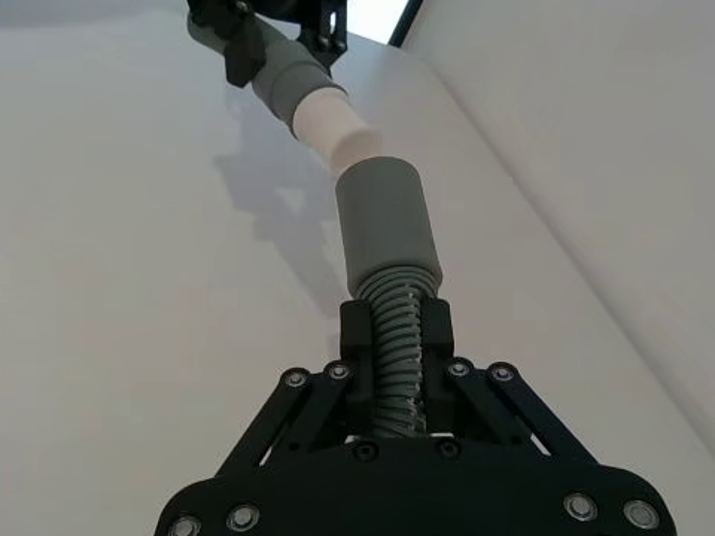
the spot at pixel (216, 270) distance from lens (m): 0.366
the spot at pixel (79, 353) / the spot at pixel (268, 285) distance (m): 0.118
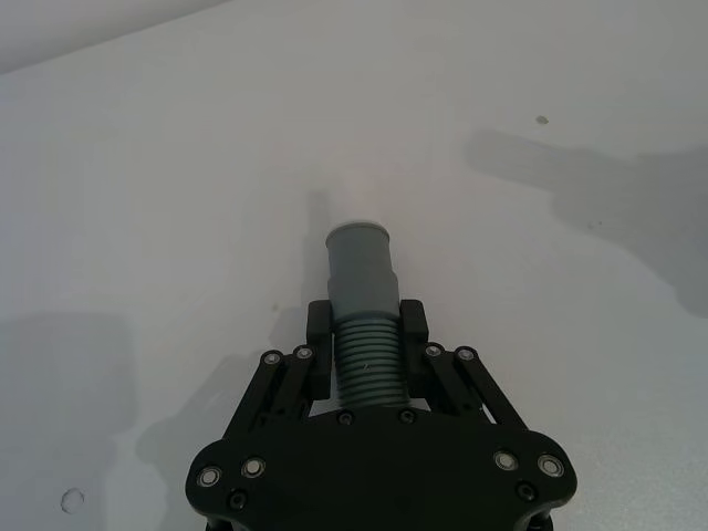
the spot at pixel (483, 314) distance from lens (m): 0.171
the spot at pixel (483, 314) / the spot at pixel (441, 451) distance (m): 0.082
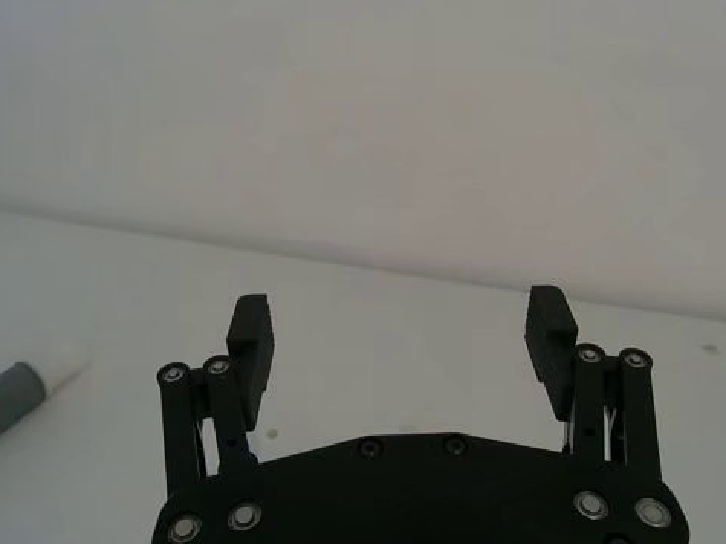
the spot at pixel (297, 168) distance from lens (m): 0.455
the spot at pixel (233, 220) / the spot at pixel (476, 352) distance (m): 0.244
